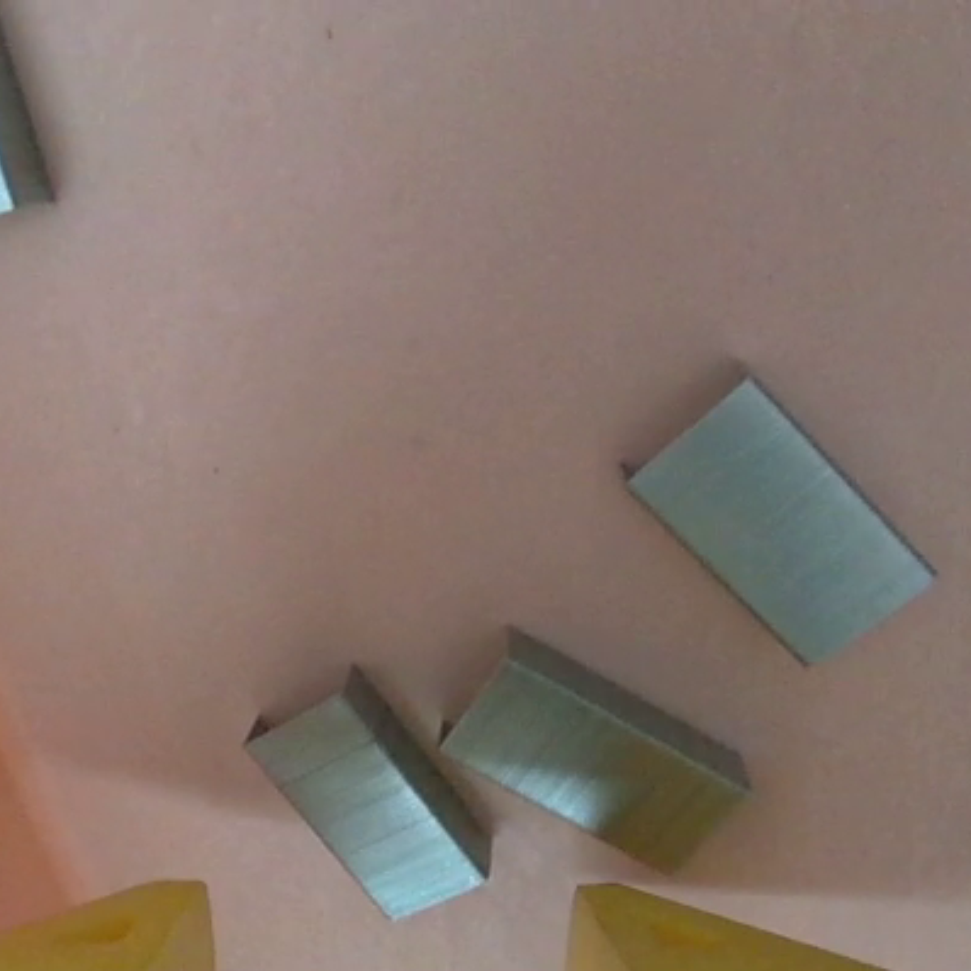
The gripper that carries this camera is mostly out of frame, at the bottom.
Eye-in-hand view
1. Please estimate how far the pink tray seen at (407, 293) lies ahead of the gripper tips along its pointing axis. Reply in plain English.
Counting only the direction the gripper points, the pink tray seen at (407, 293) is ahead of the jaw tips by 1.2 centimetres.
